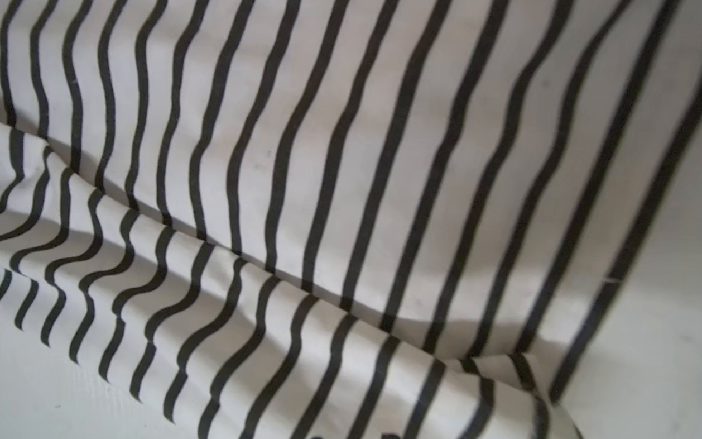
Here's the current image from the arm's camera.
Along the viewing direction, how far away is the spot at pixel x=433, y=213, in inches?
The depth is 5.7 inches.
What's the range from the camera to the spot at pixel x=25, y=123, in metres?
I'd say 0.184 metres.
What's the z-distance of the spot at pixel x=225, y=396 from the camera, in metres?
The spot at pixel x=225, y=396 sits about 0.162 metres away.
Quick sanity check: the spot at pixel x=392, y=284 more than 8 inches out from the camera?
no
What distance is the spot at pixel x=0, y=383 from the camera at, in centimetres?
Looks like 21.8 centimetres.
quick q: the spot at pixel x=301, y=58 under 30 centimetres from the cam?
yes
